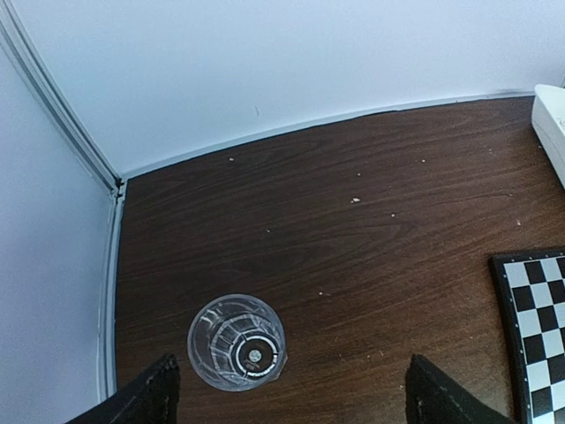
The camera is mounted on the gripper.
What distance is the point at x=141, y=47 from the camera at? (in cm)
Somewhere near 34.5 cm.

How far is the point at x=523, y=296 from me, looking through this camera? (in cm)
Its depth is about 27.5 cm.

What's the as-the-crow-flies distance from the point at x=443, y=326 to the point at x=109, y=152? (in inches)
Roughly 23.1 in in a straight line.

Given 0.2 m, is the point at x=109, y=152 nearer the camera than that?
nope

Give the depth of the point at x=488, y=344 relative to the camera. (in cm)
Somewhere near 26.9 cm.

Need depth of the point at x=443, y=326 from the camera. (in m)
0.291 m from the camera.

